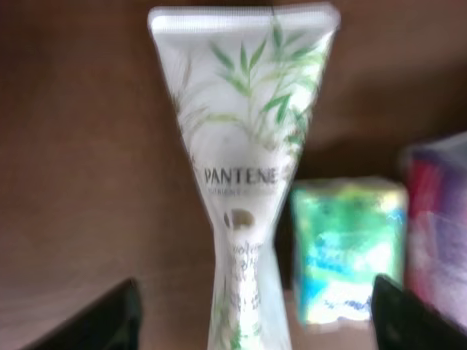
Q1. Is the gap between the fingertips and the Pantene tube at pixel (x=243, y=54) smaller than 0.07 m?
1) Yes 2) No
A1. 2)

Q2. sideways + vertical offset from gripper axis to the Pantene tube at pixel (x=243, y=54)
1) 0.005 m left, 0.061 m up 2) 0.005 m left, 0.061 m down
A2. 1)

